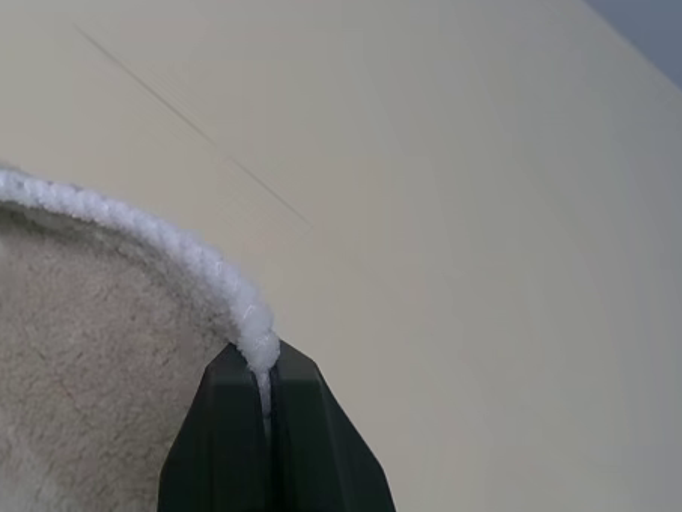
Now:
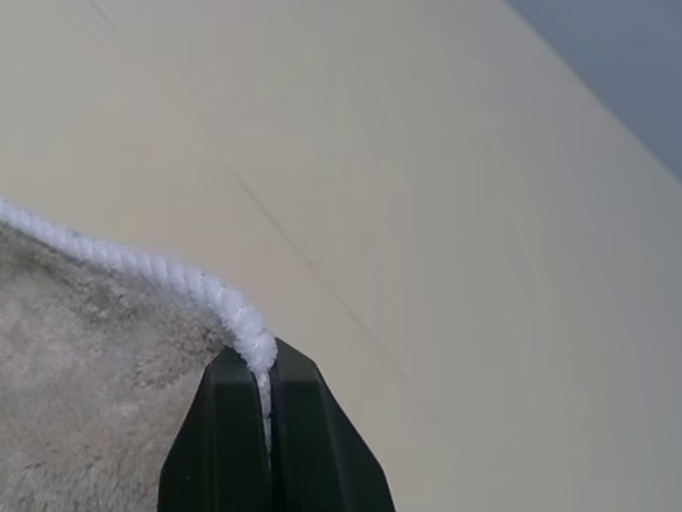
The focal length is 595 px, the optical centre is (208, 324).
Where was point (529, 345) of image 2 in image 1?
[426, 173]
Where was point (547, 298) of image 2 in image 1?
[436, 122]
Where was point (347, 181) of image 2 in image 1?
[208, 24]
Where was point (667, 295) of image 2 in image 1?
[547, 100]
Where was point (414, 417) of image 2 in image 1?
[326, 269]
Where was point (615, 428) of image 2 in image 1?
[517, 240]
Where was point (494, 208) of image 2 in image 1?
[370, 34]
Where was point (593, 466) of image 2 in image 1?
[503, 280]
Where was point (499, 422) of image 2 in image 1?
[409, 256]
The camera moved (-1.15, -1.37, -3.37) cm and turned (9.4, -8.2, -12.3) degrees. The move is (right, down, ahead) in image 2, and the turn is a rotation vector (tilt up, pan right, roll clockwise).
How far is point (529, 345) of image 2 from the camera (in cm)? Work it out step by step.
In image 1: (426, 173)
Lens distortion: small
With the camera's turn undone = (426, 173) rotated by (-9.4, 8.2, 12.3) degrees = (541, 327)
Shift in y = 327 - 345 = -18 px
Pixels from centre = 327 - 324 = 3 px
Depth = (focal length × move down - pixels from centre × move ahead) / shift = (595 × (-1.37) - 3 × (-3.37)) / (-18) = (-815.15 - (-10.11)) / (-18) = -805.04 / (-18) = 44.7 cm
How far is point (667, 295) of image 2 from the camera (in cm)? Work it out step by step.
In image 1: (547, 100)
Lens distortion: too large to triangulate
Estimated depth ≈ 52.9 cm
